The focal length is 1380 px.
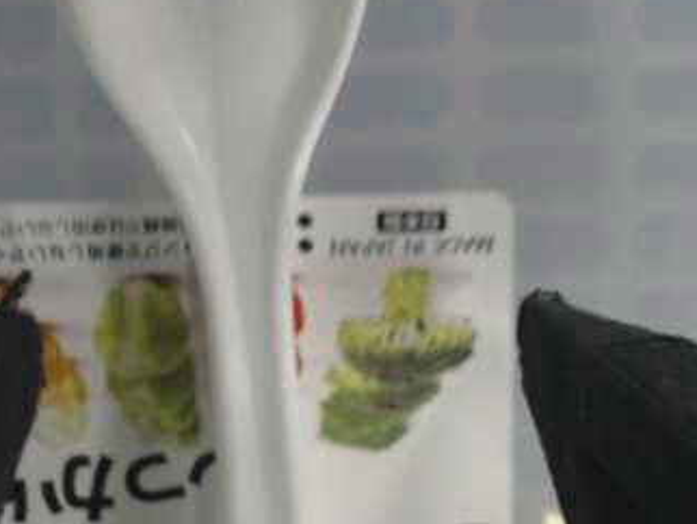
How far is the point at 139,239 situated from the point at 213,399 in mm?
23

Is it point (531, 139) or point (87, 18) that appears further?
point (531, 139)

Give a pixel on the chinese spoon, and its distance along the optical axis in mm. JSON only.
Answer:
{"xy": [215, 89], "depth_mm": 162}

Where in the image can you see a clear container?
(659,46)

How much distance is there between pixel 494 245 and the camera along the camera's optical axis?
17.9 cm

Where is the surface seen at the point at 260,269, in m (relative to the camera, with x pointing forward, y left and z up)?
(0.168, 0.011, -0.001)

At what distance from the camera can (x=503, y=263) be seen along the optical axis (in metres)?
0.180

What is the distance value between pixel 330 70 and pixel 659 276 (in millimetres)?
53

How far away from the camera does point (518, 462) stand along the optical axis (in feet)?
0.604

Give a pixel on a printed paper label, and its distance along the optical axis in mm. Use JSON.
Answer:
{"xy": [390, 393], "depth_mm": 181}

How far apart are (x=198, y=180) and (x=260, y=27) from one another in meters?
0.020

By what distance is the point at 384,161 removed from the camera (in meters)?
0.177

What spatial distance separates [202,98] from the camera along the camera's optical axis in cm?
16.2

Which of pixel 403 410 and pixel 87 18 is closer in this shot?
pixel 87 18

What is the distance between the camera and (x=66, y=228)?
17.4cm

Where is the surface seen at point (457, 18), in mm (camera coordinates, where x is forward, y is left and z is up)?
(176, -14, 31)

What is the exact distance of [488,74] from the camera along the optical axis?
0.177 meters

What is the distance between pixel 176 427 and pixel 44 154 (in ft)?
0.129

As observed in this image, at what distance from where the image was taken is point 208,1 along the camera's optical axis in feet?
0.526
